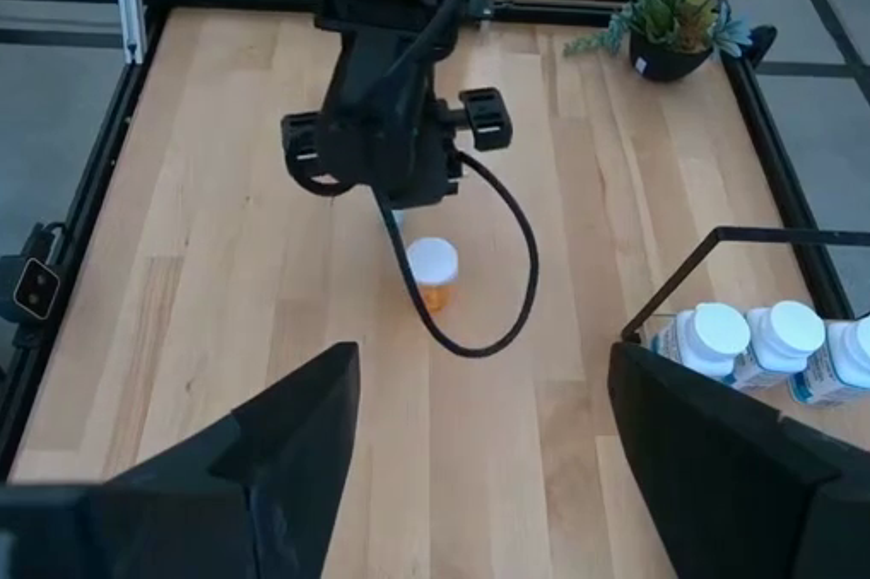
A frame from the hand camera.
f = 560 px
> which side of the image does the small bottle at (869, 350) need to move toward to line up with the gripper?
left
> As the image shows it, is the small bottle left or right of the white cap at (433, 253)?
right
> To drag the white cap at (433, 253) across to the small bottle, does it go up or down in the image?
down
